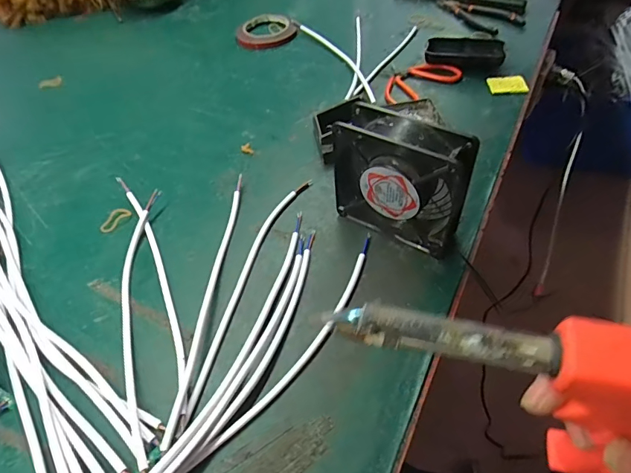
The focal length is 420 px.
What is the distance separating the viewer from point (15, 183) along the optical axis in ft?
1.766

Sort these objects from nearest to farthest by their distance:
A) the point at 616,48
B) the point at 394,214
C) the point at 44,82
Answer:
1. the point at 394,214
2. the point at 44,82
3. the point at 616,48

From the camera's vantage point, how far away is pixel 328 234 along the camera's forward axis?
447mm

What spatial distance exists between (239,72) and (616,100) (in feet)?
3.941

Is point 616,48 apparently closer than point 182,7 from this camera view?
No

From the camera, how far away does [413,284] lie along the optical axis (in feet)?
1.311

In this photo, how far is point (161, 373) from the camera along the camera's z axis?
352mm

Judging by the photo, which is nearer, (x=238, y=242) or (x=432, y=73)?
(x=238, y=242)

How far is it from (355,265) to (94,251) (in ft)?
0.925

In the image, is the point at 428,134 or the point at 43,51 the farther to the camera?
the point at 43,51

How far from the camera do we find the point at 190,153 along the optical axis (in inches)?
21.61

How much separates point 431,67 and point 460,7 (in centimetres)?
21.7

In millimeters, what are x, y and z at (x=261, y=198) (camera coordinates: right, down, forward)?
(-62, -44, 488)

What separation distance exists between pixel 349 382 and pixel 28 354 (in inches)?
11.13

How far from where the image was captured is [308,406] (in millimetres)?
333

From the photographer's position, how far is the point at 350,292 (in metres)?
0.395

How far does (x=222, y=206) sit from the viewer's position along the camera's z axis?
48.1 cm

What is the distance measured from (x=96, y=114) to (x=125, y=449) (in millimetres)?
507

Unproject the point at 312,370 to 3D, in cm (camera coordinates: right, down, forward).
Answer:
(-0.3, 11.1, 34.9)

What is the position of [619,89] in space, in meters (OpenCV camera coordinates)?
(0.922, -0.446, 1.280)

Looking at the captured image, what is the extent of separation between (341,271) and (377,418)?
14.1 cm

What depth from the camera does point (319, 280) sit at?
1.341 feet

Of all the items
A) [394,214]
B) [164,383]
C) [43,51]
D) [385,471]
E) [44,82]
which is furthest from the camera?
[43,51]
